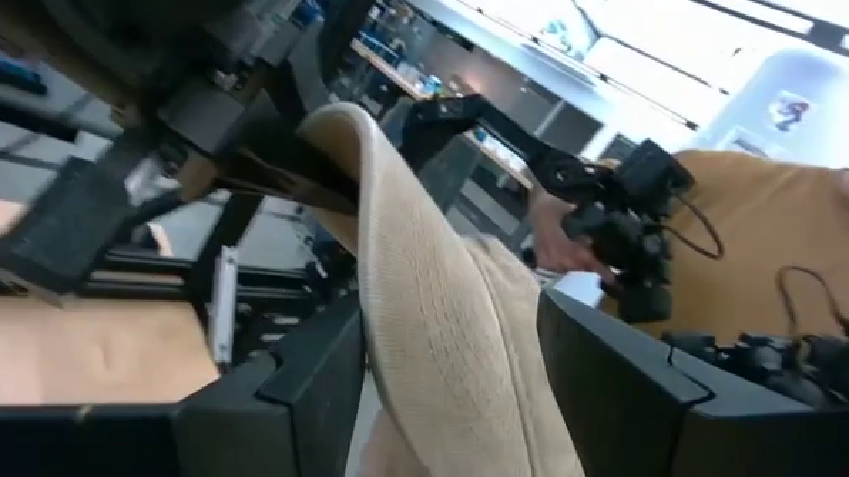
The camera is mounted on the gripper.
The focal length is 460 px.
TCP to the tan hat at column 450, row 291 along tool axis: 0.009 meters
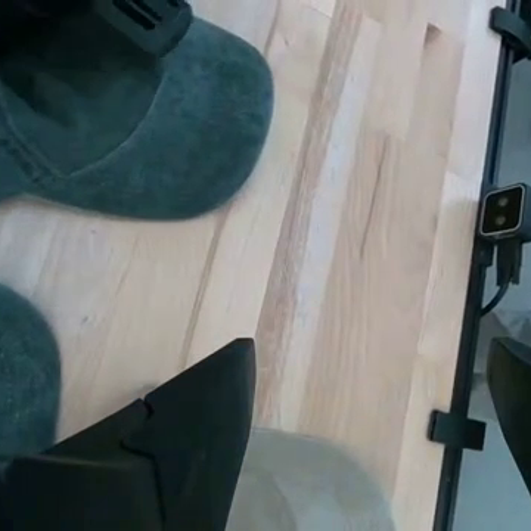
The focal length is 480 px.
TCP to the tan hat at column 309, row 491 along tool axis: 0.140 meters
